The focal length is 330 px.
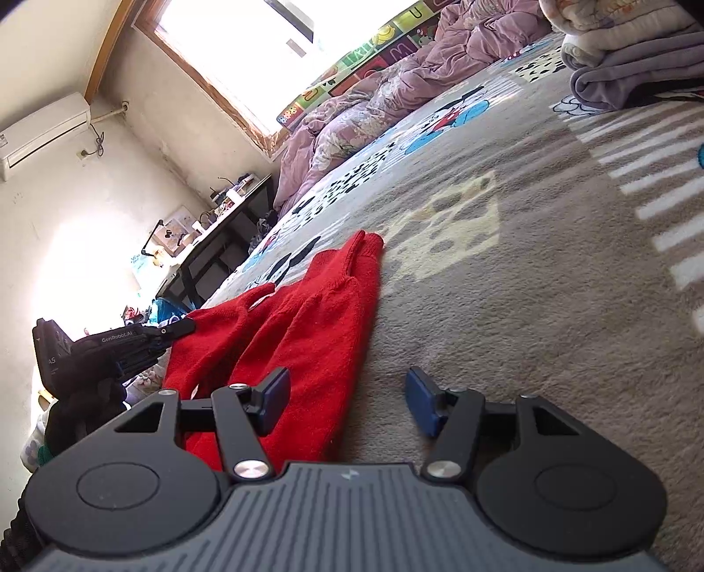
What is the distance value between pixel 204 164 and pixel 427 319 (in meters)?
2.357

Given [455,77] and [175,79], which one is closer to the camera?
[455,77]

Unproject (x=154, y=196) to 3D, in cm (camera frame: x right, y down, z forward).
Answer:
(-138.8, -72.2, 198.7)

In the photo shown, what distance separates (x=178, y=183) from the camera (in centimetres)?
216.6

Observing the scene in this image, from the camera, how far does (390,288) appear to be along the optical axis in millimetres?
232

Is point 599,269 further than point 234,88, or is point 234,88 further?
point 234,88

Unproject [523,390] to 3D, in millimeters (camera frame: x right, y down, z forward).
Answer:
(63, 33, 102)

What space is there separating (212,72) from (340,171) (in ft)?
4.520

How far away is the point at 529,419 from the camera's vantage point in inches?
2.74

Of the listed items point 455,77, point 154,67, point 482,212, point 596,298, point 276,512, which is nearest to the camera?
point 276,512

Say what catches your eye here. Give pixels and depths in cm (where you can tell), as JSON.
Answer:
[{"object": "blanket", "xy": [550, 286], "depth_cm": 12.5}, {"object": "dark desk", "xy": [220, 238]}]

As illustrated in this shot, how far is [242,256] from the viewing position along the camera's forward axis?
7.766 feet

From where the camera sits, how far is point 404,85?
1.071 m

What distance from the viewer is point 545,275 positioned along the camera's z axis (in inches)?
5.17

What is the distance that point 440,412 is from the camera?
0.091 metres

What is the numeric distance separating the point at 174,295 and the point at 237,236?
1.003 m

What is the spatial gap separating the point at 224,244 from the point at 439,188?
2.236 meters

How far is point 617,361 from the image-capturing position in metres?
0.079
